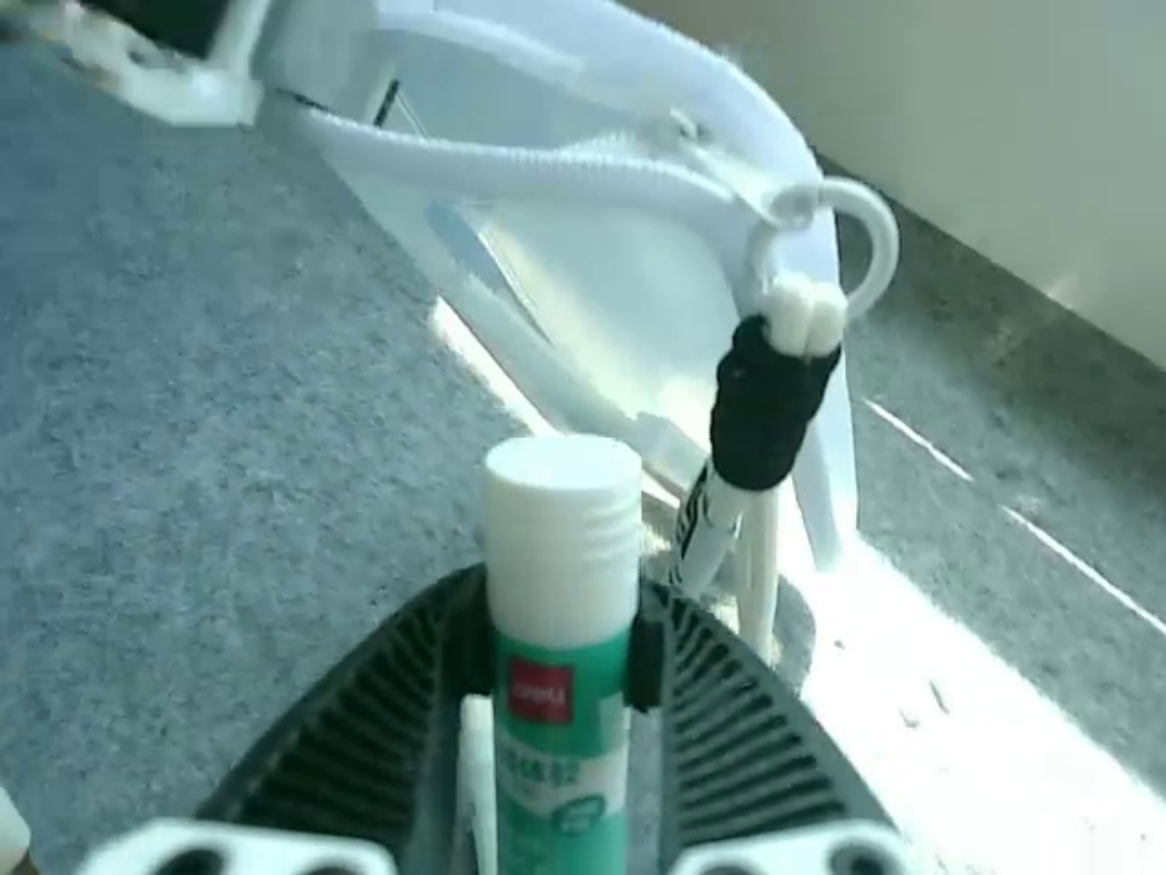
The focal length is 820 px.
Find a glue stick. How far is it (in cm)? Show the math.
Location: (572, 637)
Edge pixels: (496, 655), (627, 655)
Apparent span = 627 - 496 = 131 px
Physical span ≈ 1.8 cm
Distance from the camera = focal length * physical span / apparent span = 820 * 1.8 / 131 = 11.3 cm
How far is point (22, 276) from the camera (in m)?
0.342
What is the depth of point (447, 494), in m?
0.307
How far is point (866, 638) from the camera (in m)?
0.295
